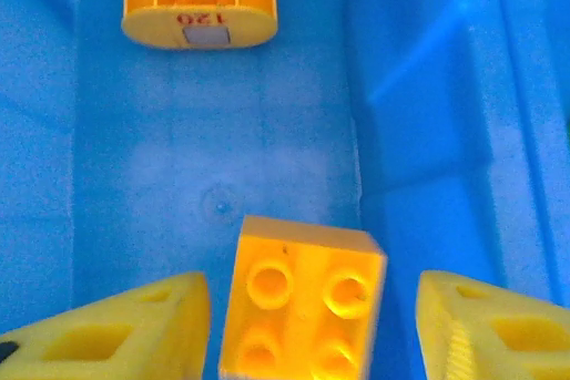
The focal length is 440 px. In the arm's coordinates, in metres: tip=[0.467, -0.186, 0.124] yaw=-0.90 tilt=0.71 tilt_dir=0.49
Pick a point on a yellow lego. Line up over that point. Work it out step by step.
Yellow lego: at (306, 285)
Where the gripper would land: (312, 294)
Error right in the picture: about -0.001 m
Error up in the picture: about 0.002 m
Picture right, in the arm's axes = (cos(yaw), sin(yaw)) = (cos(-0.90), sin(-0.90)) = (0.622, -0.783)
Picture up, in the arm's axes = (-sin(yaw), cos(yaw)) = (0.783, 0.622)
Move = error right * picture right + error up * picture up = -0.001 * (0.622, -0.783) + 0.002 * (0.783, 0.622) = (0.001, 0.002) m
Goal = tip + move = (0.467, -0.186) + (0.001, 0.002) = (0.468, -0.184) m
Length of the move = sqrt(0.001^2 + 0.002^2) = 0.002 m
Lined up to begin with (within 0.02 m)? 0.002 < 0.02, so yes
